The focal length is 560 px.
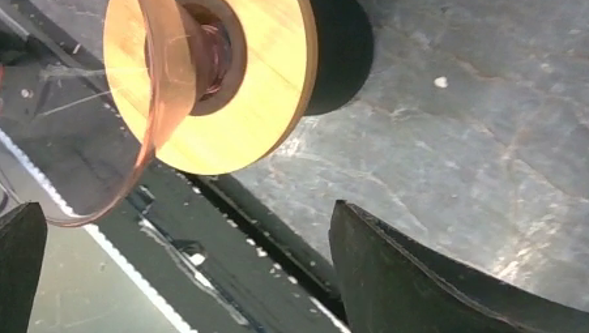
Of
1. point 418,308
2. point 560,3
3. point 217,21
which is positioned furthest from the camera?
point 560,3

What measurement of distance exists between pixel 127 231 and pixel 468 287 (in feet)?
1.494

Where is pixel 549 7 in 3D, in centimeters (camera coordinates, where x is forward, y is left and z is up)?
(32.9, -13.5, 8.7)

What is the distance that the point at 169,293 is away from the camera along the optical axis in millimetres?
502

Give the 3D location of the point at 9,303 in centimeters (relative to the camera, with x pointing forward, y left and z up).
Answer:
(11.1, 6.0, -2.9)

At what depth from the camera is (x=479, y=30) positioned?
0.347 metres

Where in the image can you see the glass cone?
[47, 95]

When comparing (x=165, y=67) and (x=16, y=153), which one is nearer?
(x=165, y=67)

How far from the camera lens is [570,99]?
1.101 feet

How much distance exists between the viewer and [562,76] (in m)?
0.334

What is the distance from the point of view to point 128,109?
0.230 meters

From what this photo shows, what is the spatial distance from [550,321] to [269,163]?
35.5 cm

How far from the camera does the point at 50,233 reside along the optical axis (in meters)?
0.567

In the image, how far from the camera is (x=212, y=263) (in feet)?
1.556

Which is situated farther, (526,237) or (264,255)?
(264,255)

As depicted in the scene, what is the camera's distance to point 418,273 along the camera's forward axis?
0.101 meters

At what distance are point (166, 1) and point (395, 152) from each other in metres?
0.226

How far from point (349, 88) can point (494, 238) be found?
12.8 centimetres
